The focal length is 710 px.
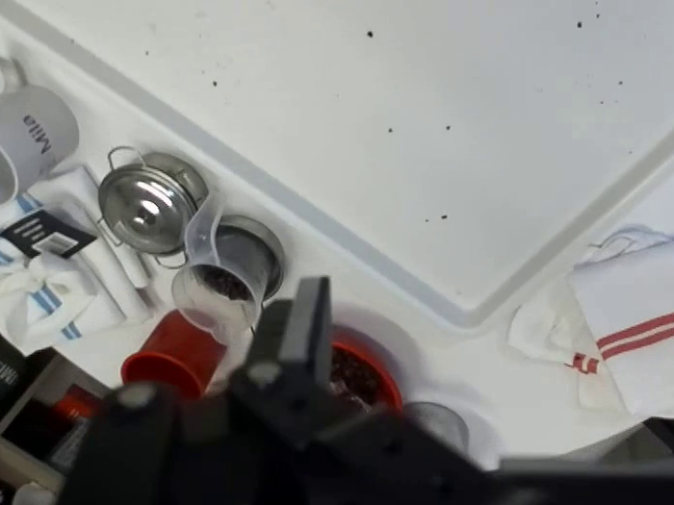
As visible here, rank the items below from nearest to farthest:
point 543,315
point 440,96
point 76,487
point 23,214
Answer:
point 76,487
point 440,96
point 543,315
point 23,214

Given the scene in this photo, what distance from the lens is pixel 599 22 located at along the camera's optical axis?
0.50m

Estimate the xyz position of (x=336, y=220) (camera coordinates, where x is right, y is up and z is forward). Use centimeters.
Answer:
(0.0, 3.0, 66.9)

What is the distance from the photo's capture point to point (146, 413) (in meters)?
0.11

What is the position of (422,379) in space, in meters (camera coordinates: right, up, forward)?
(0.092, -0.136, 0.760)

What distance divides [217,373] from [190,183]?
0.811ft

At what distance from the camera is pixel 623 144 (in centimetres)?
55.2

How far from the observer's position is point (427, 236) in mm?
652

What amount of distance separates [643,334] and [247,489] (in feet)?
1.92

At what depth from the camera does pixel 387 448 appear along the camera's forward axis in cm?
9.2

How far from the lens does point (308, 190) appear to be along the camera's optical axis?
658 mm

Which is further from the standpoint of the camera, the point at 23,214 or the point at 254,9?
the point at 23,214

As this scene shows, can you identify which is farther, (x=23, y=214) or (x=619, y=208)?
(x=23, y=214)

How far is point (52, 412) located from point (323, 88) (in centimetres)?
176.8

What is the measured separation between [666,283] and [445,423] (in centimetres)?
28.4

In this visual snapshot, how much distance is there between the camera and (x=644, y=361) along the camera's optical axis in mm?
638

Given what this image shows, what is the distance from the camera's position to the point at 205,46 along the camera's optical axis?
1.973 feet
